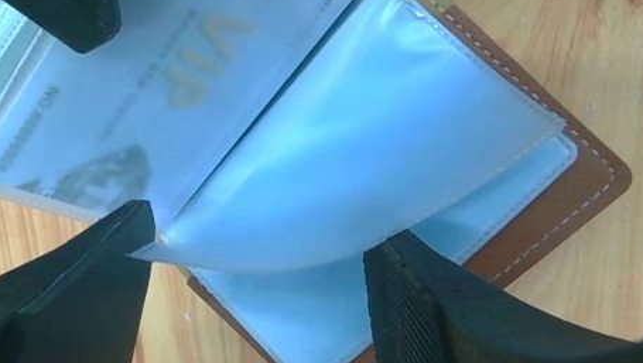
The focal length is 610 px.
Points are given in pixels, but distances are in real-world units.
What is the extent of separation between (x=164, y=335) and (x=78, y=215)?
6.5 centimetres

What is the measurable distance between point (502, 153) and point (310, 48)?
0.165 feet

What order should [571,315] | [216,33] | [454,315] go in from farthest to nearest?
1. [571,315]
2. [216,33]
3. [454,315]

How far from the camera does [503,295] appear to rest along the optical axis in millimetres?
92

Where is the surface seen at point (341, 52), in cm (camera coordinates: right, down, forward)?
(0.5, -3.1, 14.3)

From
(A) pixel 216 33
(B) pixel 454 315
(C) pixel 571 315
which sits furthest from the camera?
(C) pixel 571 315

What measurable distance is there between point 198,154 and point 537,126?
0.079 metres

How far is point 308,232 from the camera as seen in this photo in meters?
0.143

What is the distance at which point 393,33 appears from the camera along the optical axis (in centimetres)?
14.1

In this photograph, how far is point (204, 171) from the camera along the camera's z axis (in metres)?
0.152

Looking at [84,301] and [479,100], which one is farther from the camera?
[479,100]

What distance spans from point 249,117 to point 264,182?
17 mm

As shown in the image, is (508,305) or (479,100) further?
(479,100)

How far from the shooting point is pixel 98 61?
0.408 feet

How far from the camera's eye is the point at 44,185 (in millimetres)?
139

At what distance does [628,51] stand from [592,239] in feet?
0.172

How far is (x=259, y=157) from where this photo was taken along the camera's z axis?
0.148 meters

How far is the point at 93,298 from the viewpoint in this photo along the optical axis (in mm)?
103

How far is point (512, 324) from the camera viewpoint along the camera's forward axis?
78 millimetres

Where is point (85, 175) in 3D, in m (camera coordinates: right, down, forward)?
(-0.056, -0.001, 0.141)

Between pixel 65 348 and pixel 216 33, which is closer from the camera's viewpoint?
pixel 65 348

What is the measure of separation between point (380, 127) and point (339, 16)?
29mm

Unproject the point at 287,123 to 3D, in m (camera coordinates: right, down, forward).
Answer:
(-0.008, -0.014, 0.146)
